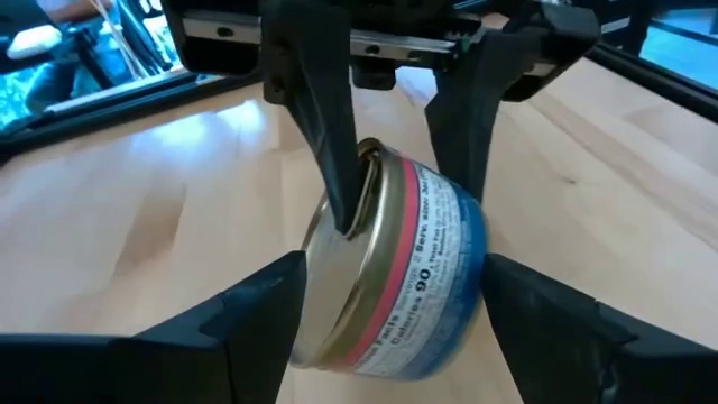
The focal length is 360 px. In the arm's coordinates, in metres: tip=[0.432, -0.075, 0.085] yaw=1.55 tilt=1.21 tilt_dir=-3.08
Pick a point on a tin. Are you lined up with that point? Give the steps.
Tin: pixel (392, 275)
Spot straight below the gripper: (395, 268)
Error right in the image ≈ -0.001 m
Error up in the image ≈ -0.006 m
Image right, in the arm's axes = (cos(yaw), sin(yaw)) = (cos(1.55), sin(1.55)) = (0.021, 1.000)
Image up, in the arm's axes = (-sin(yaw), cos(yaw)) = (-1.000, 0.021)
Move = error right × image right + error up × image up = -0.001 × (0.021, 1.000) + (-0.006) × (-1.000, 0.021) = (0.006, -0.001) m
New position = tip + move = (0.432, -0.075) + (0.006, -0.001) = (0.438, -0.076) m
Distance to move = √(0.006² + (-0.001)²) = 0.006 m
Lined up (within 0.02 m)? 0.006 < 0.02, so yes
